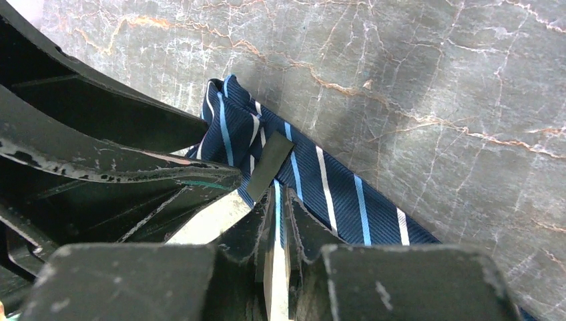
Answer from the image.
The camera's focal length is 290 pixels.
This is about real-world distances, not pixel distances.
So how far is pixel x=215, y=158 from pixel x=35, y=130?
4 in
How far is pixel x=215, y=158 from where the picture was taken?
7 in
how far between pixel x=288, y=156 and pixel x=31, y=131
5 in
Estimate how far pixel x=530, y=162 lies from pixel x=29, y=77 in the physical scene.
8 in
